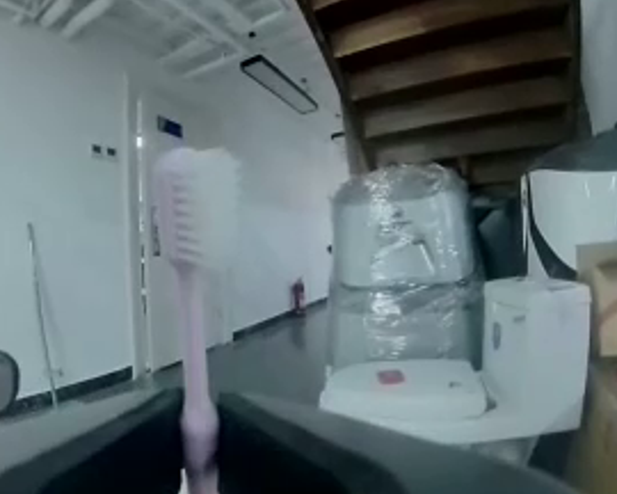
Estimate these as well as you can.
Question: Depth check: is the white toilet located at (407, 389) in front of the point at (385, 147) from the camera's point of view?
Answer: Yes

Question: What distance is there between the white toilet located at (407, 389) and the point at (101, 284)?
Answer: Roughly 1.7 m

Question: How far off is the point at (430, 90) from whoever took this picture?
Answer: Roughly 1.8 m

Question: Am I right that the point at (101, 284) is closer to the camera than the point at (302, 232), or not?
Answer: Yes

